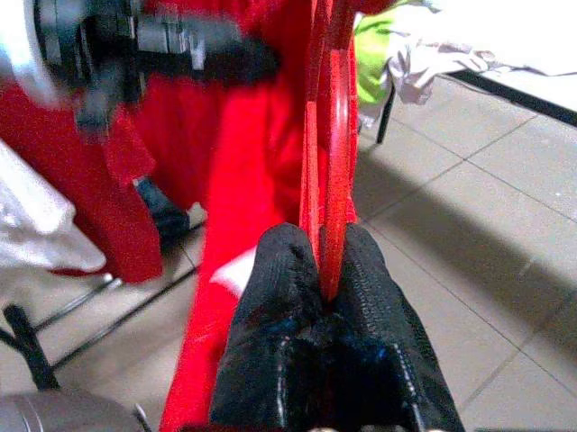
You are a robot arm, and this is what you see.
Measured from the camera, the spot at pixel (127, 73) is 17.7 cm away.
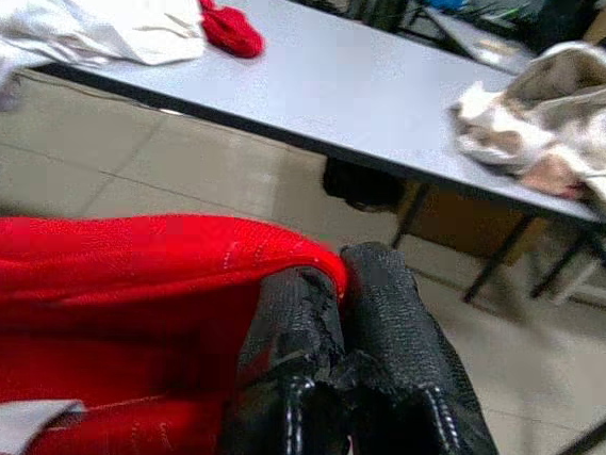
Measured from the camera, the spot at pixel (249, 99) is 47.6 cm away.
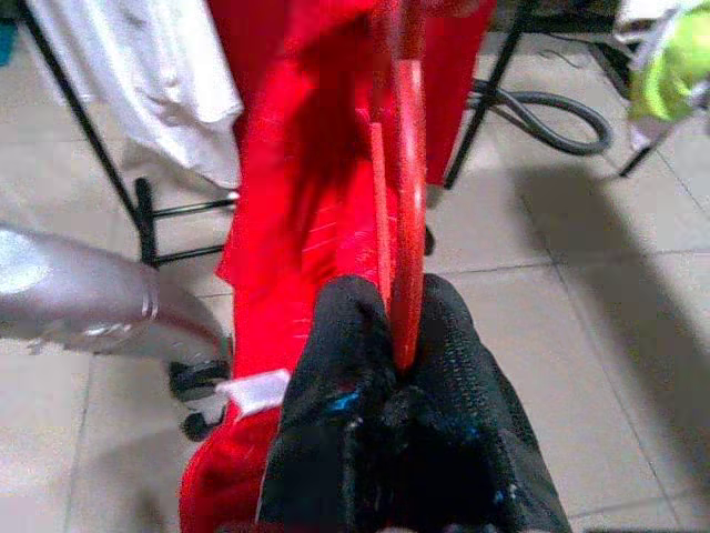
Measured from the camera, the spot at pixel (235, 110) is 69.9 cm away.
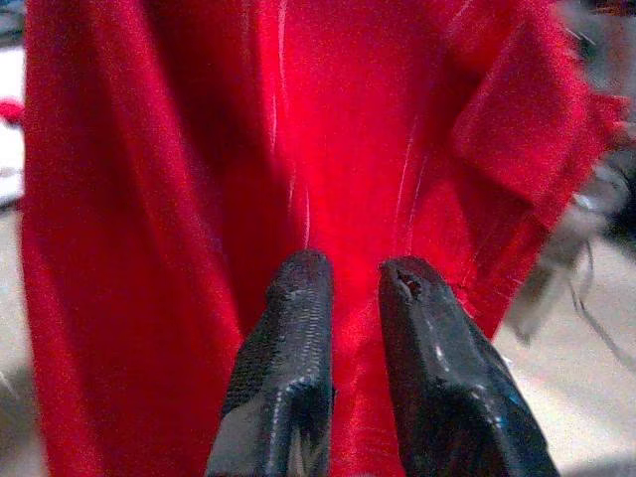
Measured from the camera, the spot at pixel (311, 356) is 6.3 cm away.
